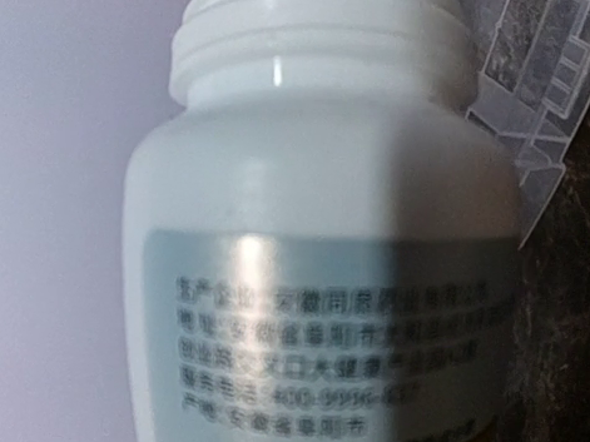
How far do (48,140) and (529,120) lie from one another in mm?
334

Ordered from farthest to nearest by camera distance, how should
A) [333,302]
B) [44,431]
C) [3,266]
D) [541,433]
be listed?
[44,431] > [3,266] > [541,433] > [333,302]

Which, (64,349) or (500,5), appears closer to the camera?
(500,5)

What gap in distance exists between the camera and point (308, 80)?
0.157 ft

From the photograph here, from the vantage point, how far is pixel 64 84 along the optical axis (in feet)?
0.98

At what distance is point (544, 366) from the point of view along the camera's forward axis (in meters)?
0.07

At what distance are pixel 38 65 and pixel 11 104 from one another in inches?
1.48

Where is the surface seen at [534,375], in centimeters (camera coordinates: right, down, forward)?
(5.0, 3.2, 7.6)

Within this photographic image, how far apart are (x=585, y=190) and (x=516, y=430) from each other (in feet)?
0.18

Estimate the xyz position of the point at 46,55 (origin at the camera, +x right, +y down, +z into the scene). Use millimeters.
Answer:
(-200, -134, 290)

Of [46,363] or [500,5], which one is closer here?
[500,5]

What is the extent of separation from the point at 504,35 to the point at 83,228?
1.063 ft

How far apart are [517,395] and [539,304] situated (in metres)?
0.02

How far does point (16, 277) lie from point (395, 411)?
1.160ft

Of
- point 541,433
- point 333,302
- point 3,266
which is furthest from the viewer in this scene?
point 3,266

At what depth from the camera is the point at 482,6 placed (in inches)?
3.30

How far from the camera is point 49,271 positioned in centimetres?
30.9

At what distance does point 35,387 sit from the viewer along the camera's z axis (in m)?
0.31

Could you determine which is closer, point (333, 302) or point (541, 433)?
point (333, 302)

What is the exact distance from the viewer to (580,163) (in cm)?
6.5

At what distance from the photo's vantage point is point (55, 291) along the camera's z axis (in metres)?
0.31

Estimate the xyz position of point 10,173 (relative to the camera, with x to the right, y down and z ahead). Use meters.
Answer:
(-0.228, -0.039, 0.291)

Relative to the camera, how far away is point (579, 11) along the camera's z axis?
2.35 inches
